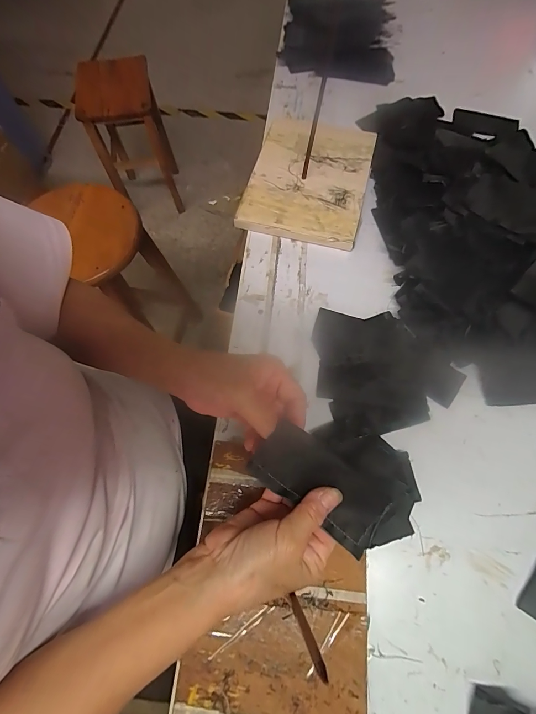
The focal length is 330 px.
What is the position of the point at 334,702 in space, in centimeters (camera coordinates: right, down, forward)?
(6.1, 32.0, 30.6)

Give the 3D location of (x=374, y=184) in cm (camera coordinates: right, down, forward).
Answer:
(18.0, -29.1, 55.6)

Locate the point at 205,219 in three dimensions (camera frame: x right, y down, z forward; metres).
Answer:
(-0.289, -0.638, 1.540)

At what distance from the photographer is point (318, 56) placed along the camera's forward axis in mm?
705

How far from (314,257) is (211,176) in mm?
1544

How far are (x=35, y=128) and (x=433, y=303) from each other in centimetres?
224.7

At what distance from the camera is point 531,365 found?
423mm

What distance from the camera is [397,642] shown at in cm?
33.2

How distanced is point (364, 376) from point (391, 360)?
0.04 m

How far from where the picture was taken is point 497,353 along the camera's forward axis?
42.6cm

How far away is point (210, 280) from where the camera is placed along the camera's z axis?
140.8 centimetres

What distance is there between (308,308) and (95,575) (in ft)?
1.24

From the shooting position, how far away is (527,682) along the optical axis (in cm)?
32.1

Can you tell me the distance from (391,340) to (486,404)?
0.14 meters

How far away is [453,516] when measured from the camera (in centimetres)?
37.3

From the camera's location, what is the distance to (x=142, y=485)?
0.34m

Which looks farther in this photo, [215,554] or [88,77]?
[88,77]

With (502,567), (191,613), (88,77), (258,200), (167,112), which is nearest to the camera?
(191,613)

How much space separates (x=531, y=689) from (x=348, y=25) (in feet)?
3.63

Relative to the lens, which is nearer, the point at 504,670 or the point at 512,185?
the point at 504,670

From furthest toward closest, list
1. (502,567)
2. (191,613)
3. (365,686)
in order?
(502,567), (365,686), (191,613)

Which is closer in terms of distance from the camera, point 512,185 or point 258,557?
point 258,557

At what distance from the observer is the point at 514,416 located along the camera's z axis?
41.4 cm
